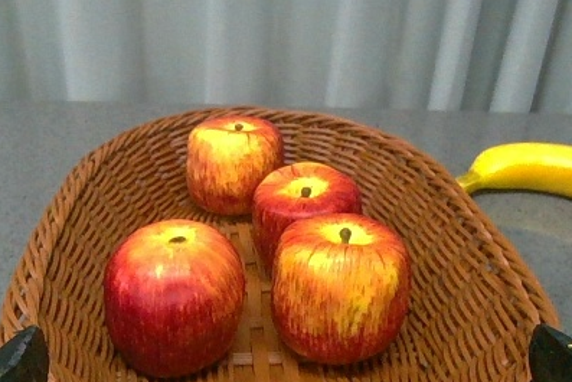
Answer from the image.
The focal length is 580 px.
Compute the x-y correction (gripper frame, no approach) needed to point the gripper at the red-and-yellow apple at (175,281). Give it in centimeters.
left 3.2, down 8.4
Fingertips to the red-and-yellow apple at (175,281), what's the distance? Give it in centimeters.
15.7
